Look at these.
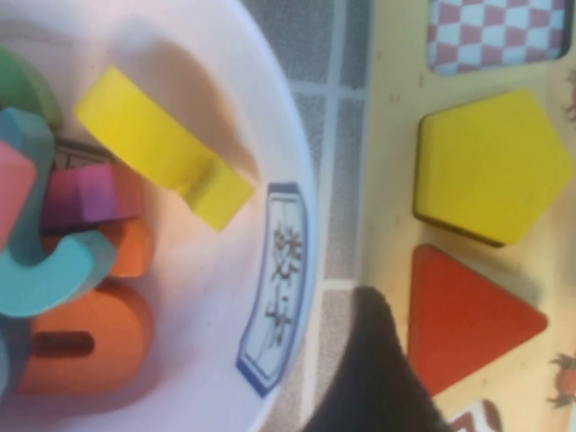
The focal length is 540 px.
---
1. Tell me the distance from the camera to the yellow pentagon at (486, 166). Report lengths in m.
0.128 meters
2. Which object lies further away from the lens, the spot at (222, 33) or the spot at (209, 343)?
the spot at (209, 343)
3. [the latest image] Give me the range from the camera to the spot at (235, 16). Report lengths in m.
0.096 meters
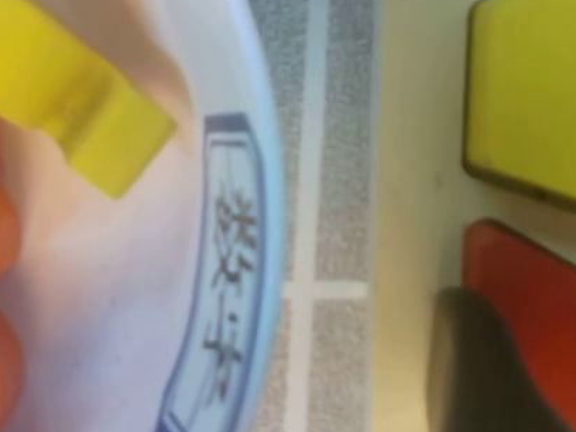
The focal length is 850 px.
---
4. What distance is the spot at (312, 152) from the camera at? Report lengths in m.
0.126 meters
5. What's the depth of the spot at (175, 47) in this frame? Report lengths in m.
0.104 meters
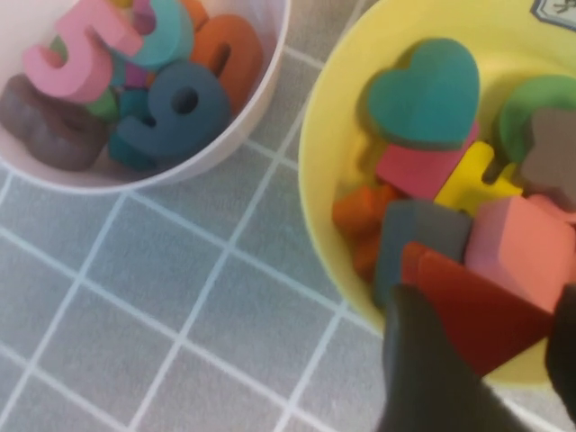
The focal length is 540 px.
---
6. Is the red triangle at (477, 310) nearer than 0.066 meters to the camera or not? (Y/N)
N
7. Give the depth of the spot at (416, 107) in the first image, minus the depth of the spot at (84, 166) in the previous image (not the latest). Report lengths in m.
0.031 meters
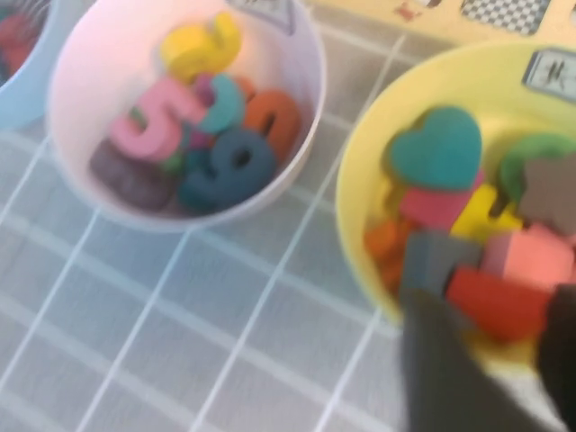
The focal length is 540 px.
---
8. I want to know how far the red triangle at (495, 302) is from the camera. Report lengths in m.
0.190 meters
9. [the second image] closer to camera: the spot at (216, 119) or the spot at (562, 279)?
the spot at (216, 119)
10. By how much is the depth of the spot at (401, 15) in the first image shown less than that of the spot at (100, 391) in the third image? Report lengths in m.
0.082 meters
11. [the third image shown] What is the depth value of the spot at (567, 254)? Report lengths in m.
0.170 meters
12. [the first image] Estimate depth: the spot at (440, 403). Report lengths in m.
0.141 meters
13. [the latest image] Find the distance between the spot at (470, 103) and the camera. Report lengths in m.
0.228 meters
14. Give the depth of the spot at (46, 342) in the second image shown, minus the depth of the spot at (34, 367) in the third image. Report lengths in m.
-0.098 meters
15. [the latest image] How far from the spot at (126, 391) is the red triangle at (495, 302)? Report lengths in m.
0.171 meters
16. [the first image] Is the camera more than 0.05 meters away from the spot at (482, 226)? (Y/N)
Y
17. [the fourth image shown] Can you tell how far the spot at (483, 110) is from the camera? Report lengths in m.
0.232 meters
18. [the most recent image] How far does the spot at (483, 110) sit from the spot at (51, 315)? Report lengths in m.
0.226 meters
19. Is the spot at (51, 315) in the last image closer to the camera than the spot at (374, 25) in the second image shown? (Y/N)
N
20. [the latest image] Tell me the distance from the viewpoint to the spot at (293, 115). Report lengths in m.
0.246 meters
